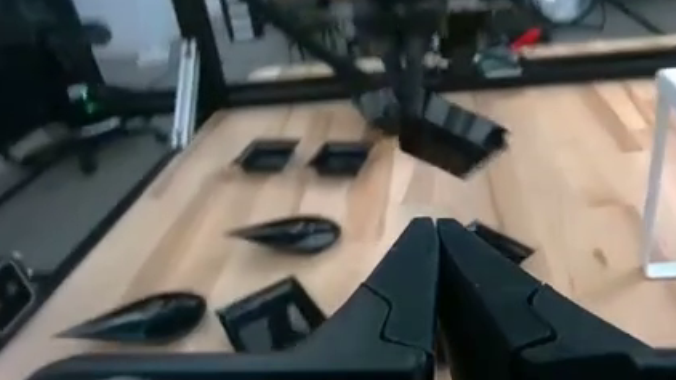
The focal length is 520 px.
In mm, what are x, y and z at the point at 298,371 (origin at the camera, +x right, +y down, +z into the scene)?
(-2, 12, 36)

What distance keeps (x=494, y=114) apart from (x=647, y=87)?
213mm

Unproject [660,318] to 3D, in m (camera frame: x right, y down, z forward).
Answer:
(0.213, 0.085, 0.328)

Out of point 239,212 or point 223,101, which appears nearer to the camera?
point 239,212

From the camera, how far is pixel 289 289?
15.62 inches

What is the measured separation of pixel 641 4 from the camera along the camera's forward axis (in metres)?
3.68

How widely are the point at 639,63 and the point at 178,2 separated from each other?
24.85 inches

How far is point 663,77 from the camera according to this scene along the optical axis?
288 mm

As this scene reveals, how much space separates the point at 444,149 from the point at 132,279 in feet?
0.94

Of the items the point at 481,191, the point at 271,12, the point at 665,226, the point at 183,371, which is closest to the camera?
the point at 183,371

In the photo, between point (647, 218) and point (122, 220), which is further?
point (122, 220)

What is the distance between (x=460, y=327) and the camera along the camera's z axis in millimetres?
83

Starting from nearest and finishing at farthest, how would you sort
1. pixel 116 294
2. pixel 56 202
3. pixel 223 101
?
pixel 116 294 → pixel 223 101 → pixel 56 202

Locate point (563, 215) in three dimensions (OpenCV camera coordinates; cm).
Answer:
(19.6, 2.2, 43.9)

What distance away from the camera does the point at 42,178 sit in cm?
275.7

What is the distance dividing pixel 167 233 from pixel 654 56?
2.182 feet

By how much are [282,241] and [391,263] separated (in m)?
0.38

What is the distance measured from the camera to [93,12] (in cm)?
377.8

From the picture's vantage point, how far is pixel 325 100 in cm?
75.5

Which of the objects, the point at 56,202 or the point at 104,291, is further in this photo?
the point at 56,202

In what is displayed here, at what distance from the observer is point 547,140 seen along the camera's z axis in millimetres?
555

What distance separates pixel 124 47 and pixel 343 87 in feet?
11.91

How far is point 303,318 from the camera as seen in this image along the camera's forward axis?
376mm
